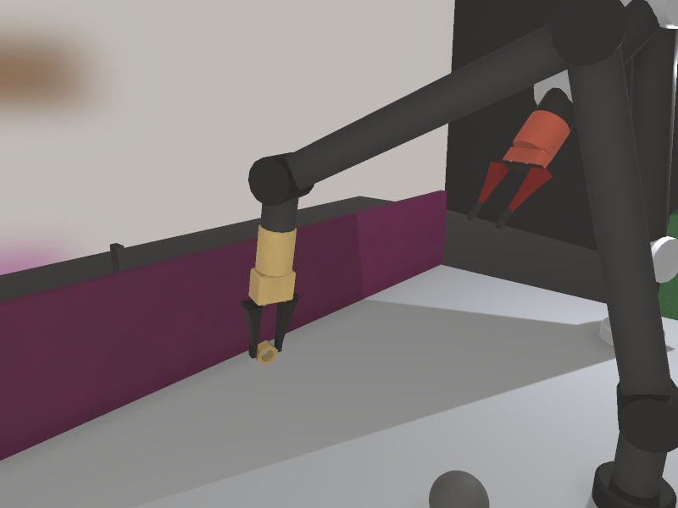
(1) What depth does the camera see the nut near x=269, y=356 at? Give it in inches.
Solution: 32.0 inches
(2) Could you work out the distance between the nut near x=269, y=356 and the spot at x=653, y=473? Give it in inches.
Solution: 20.8 inches
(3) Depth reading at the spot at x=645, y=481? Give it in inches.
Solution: 22.5 inches
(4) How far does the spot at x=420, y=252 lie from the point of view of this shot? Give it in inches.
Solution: 55.2 inches
